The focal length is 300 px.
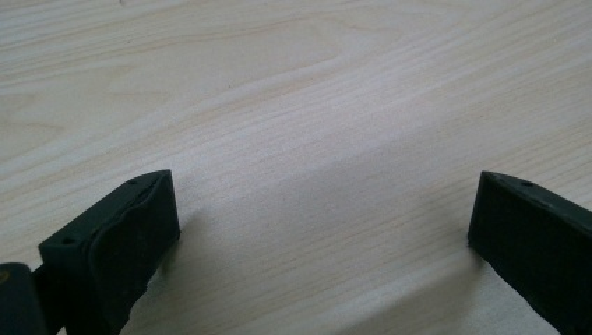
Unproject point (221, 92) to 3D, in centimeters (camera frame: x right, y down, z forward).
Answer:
(-3.0, -3.1, 12.4)

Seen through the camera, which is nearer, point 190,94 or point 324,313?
point 324,313

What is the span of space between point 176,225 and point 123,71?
0.077 m

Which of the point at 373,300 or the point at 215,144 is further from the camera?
the point at 215,144

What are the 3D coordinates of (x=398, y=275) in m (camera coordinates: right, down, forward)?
(0.031, 0.033, 0.092)

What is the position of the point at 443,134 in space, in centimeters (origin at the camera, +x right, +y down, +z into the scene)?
(5.6, -1.3, 11.4)

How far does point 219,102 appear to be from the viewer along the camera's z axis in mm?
122

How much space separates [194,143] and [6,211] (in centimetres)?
6.6

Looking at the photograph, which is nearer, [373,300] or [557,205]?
[557,205]

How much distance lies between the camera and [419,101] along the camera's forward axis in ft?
0.397

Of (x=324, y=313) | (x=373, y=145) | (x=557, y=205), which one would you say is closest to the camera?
(x=557, y=205)

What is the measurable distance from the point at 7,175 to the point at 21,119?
0.025m

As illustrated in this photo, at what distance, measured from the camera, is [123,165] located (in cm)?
11.0

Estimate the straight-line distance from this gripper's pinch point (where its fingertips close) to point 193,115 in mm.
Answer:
57

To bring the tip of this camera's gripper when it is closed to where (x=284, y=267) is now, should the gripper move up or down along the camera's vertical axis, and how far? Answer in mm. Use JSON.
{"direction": "down", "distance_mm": 23}

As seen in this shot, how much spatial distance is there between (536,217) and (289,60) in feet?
0.339

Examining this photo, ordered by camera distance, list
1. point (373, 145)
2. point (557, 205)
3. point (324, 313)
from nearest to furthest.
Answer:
1. point (557, 205)
2. point (324, 313)
3. point (373, 145)

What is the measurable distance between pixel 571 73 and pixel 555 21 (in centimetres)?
3.2

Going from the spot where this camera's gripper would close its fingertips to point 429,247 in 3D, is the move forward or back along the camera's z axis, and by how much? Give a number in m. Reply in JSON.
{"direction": "back", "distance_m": 0.018}

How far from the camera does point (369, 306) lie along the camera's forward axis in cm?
8.9

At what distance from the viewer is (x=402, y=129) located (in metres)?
0.115

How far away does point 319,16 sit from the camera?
14.4 cm

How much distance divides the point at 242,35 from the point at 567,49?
0.145 m

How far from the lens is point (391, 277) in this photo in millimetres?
92

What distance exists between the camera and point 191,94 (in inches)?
4.87

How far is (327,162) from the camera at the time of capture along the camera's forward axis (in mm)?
109

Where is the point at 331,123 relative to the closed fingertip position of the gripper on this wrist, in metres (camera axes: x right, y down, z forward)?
(0.004, -0.024, 0.003)
